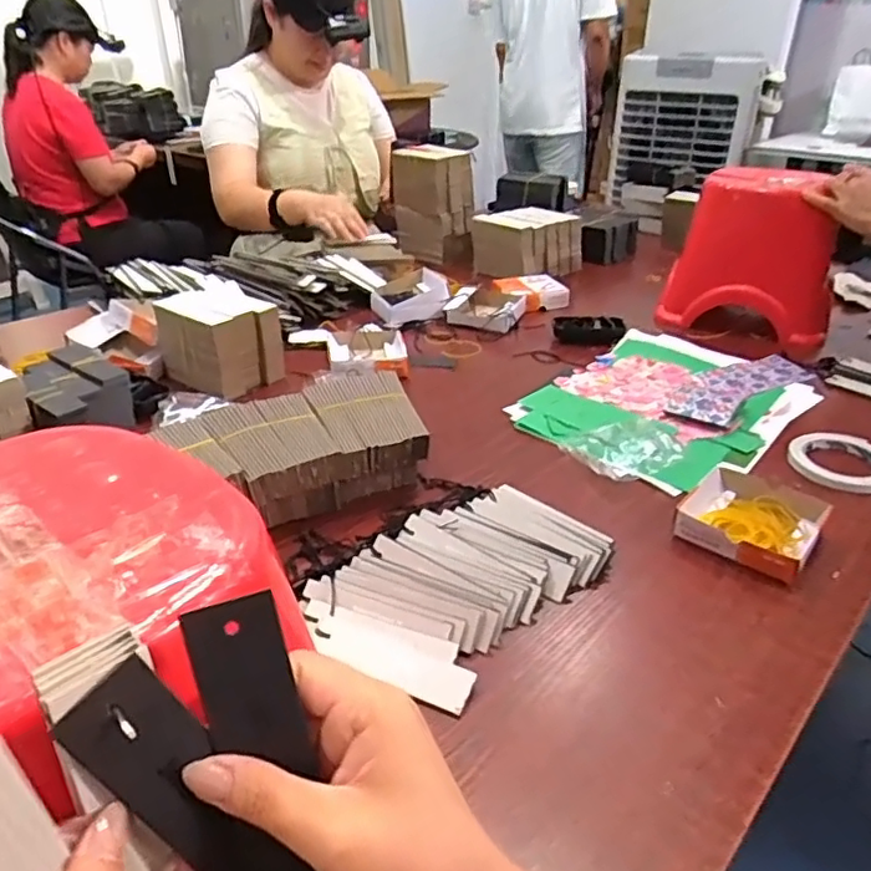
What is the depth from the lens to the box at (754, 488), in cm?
67.4
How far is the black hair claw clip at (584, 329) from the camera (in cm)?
110.4
